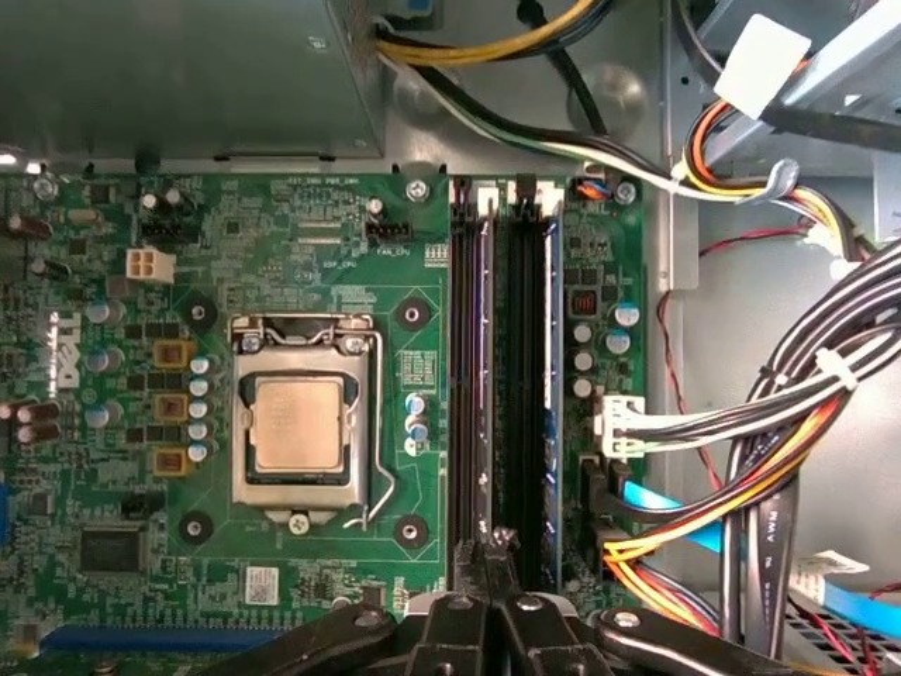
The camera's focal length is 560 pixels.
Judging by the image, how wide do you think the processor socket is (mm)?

50 mm.

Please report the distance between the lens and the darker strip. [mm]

185 mm.

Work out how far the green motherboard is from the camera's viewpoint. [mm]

195 mm.

